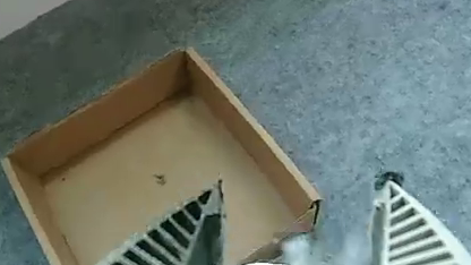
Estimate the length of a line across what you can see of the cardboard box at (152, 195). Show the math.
Physical size: about 15.2 cm
Edges: (48, 258), (264, 129)
Size in the image = sqrt((264 - 48)^2 + (258 - 129)^2) = 252 px
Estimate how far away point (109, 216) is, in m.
0.355
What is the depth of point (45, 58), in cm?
43.8
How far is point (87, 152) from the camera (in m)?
0.383
